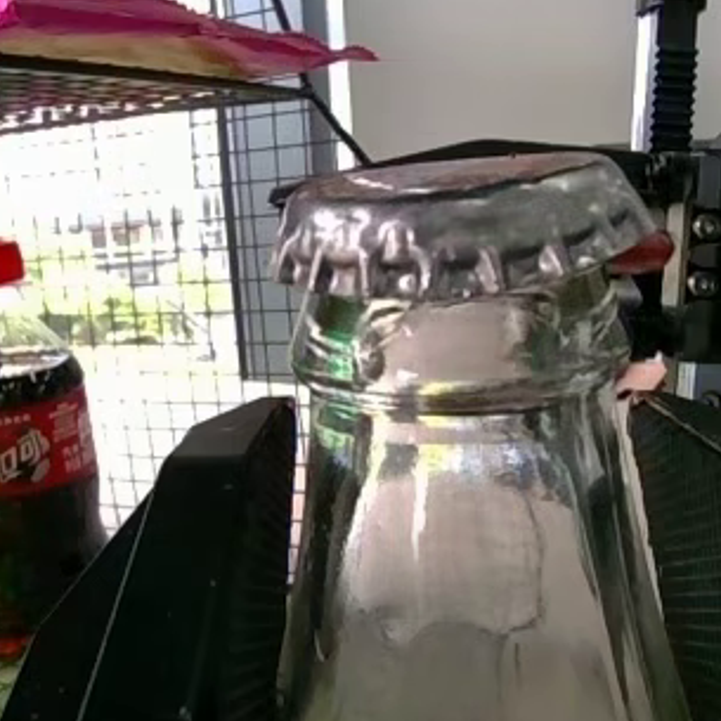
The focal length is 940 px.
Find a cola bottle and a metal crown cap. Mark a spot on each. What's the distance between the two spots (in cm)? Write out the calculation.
Cola bottle: at (5, 388), depth ≈ 33.6 cm
Metal crown cap: at (478, 228), depth ≈ 8.1 cm
Offset across the image ≈ 14.4 cm
Depth offset = 33.6 − 8.1 = 25.5 cm
Straight-line distance = √(offset across the image² + depth offset²) = √(14.4² + 25.5²) = 29.3 cm
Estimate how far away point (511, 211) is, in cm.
8.1
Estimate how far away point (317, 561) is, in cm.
8.8
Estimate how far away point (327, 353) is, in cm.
8.7
